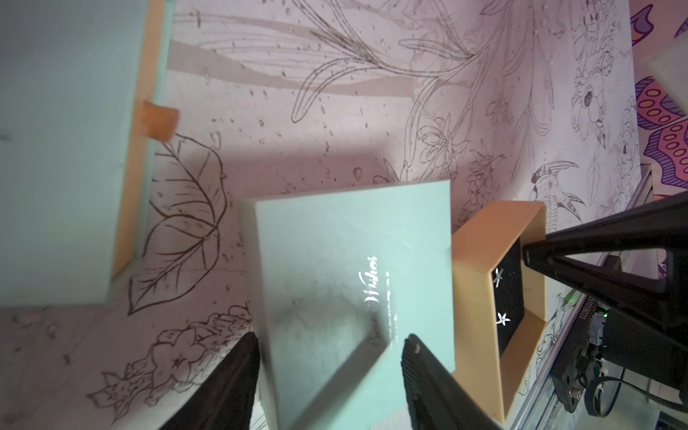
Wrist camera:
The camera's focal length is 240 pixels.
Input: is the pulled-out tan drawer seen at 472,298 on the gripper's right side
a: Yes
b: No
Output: a: Yes
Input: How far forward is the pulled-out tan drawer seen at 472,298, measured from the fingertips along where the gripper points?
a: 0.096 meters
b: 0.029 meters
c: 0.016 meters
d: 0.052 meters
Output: b: 0.029 meters
